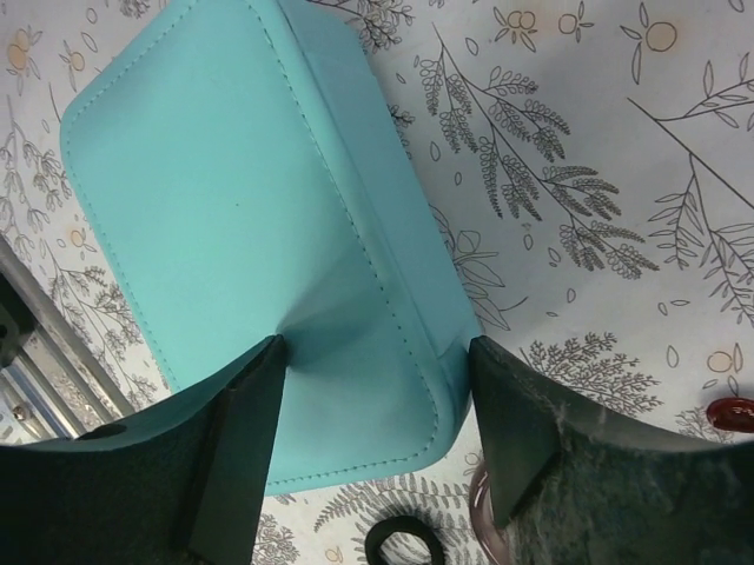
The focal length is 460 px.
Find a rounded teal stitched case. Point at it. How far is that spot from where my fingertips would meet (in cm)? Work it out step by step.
Where the fingertips would meet: pixel (378, 345), depth ≈ 14.9 cm
Rounded teal stitched case: pixel (247, 188), depth ≈ 13.5 cm
Ahead = object depth - fingertip depth = 13.5 - 14.9 = -1.4 cm
Right of the fingertips ≈ -3.8 cm
Down from the fingertips ≈ -4.8 cm
Total distance = sqrt(ahead^2 + right^2 + down^2) = sqrt((-1.4)^2 + (-3.8)^2 + (-4.8)^2) = 6.3 cm
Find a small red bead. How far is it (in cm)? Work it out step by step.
Position in the image: (732, 414)
Edge pixels: (730, 398), (730, 430)
Span in pixels = 430 - 398 = 32 px
Actual span ≈ 1.1 cm
Depth = focal length * actual span / span in pixels = 460 * 1.1 / 32 = 15.8 cm
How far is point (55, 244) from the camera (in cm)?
25.6
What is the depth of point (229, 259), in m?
0.144
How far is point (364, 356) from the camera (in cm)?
13.4
